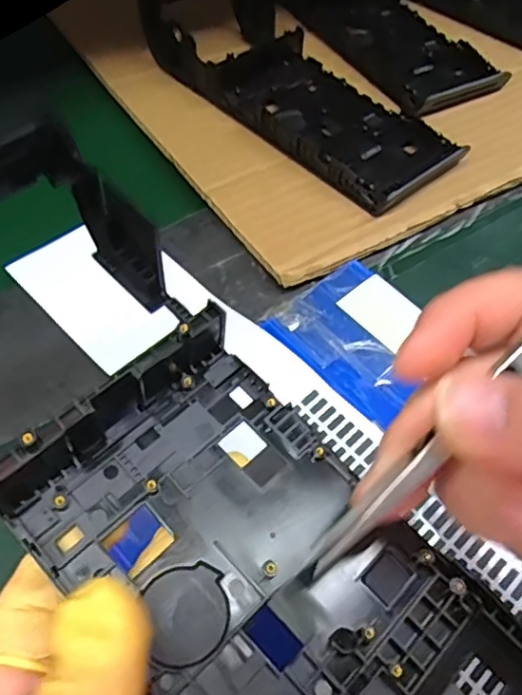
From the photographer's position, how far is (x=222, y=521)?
0.16 m

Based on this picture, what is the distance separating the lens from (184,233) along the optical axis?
329 millimetres

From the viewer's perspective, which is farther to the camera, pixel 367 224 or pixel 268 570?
pixel 367 224

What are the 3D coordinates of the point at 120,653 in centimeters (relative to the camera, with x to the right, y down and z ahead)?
(-2.6, 5.7, 11.5)

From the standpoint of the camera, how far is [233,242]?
0.33m

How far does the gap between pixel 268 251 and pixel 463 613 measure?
0.20m

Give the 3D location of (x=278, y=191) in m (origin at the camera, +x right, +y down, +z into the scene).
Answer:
(0.009, -0.086, 0.339)

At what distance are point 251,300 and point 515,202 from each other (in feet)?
0.56

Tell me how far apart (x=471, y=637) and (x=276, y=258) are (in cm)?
19.9

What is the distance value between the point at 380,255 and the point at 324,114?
0.340 ft

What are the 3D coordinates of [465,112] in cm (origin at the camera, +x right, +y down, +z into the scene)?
(12.6, -14.5, 37.6)

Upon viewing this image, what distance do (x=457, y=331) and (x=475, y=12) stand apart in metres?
0.41

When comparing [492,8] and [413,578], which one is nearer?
[413,578]

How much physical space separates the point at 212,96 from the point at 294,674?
1.093ft

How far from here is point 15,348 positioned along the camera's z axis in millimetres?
279

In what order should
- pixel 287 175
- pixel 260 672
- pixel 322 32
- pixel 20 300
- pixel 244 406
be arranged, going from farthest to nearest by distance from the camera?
pixel 322 32 → pixel 287 175 → pixel 20 300 → pixel 244 406 → pixel 260 672

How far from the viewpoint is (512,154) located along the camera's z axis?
14.36 inches

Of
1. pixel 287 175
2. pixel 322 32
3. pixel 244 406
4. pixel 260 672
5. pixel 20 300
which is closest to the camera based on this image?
pixel 260 672

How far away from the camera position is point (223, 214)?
0.33m

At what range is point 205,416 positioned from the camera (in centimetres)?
17.5

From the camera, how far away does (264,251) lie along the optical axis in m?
0.31

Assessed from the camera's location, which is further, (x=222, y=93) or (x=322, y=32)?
(x=322, y=32)

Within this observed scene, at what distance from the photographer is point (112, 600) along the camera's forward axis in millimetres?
120
